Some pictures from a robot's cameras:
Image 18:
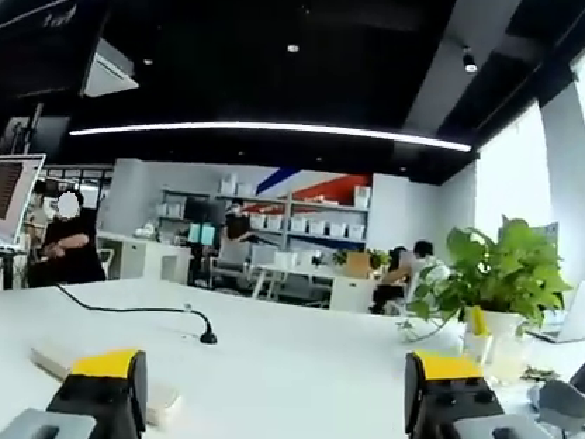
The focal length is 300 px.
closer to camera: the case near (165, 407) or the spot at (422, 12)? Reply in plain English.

The case near (165, 407) is in front.

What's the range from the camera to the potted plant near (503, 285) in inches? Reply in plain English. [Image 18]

Close to 21.6 inches.

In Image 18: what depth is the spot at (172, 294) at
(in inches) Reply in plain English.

Roughly 37.8 inches from the viewpoint.

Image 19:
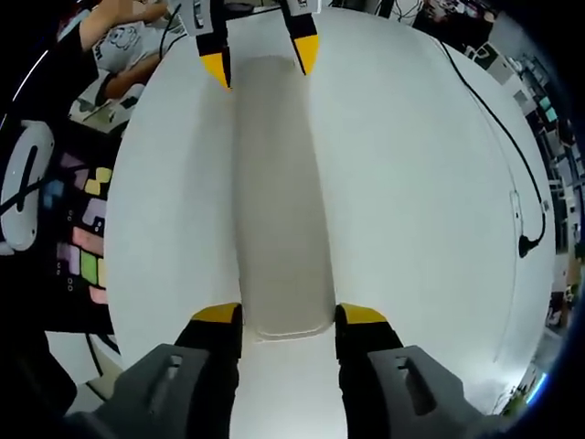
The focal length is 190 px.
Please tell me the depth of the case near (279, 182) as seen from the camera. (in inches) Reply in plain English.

About 4.2 inches.

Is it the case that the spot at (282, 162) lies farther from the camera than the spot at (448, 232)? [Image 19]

no

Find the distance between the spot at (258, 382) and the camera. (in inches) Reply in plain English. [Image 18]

That's 16.8 inches.

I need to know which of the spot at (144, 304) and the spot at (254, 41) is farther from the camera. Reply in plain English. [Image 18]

I'd go with the spot at (254, 41).

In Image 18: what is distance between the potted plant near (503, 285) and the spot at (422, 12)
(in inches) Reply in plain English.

Around 89.8 inches.

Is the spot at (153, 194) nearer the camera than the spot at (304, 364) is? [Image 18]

no

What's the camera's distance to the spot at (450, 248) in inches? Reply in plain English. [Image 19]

5.4 inches, roughly.

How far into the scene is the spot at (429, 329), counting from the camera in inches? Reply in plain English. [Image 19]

4.9 inches from the camera.

